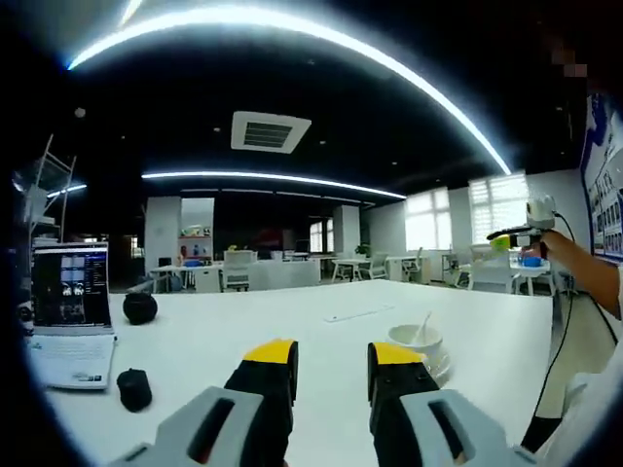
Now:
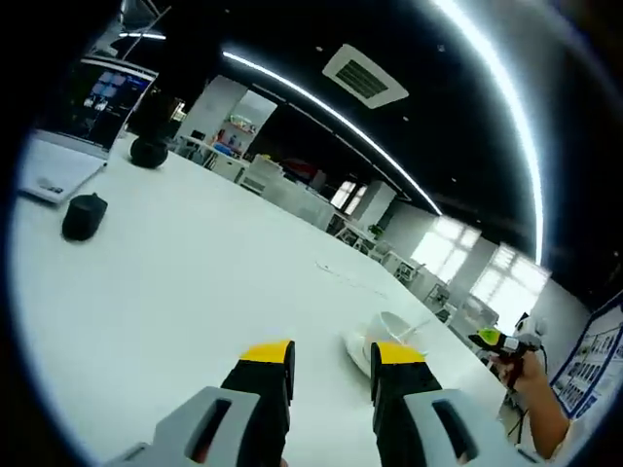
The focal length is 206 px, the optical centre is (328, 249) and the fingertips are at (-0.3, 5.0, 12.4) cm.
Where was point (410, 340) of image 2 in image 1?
[424, 333]
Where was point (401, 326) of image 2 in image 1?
[410, 331]
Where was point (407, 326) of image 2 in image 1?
[416, 327]
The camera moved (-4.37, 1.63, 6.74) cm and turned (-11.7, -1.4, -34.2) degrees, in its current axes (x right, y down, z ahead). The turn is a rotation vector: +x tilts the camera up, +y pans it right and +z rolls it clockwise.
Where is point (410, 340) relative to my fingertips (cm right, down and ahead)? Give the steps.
Same point in image 1: (424, 333)
Lens distortion: too large to triangulate
Estimated depth ≈ 29.2 cm
Right of the camera ≈ 13.3 cm
Down from the camera ≈ 14.6 cm
From the fingertips = (right, down, depth) − fingertips = (13.3, 14.6, 29.2) − (-0.3, 5.0, 12.4) = (13.6, 9.6, 16.8) cm
Between the fingers? no
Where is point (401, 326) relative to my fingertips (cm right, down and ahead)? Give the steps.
Same point in image 1: (410, 331)
Lens distortion: too large to triangulate
Estimated depth ≈ 30.2 cm
Right of the camera ≈ 11.9 cm
Down from the camera ≈ 12.4 cm
From the fingertips = (right, down, depth) − fingertips = (11.9, 12.4, 30.2) − (-0.3, 5.0, 12.4) = (12.2, 7.4, 17.8) cm
Between the fingers? no
